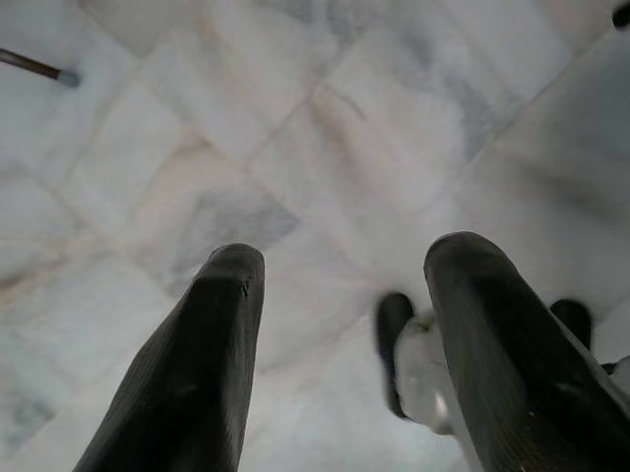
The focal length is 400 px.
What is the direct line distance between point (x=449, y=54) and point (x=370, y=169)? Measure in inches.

8.7 in

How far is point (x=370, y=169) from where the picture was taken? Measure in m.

0.644 m

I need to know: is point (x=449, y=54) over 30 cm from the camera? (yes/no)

Yes

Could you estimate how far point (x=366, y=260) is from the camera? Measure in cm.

64.4 cm

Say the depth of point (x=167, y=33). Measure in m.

0.677 m

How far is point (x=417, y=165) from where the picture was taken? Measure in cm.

63.8 cm

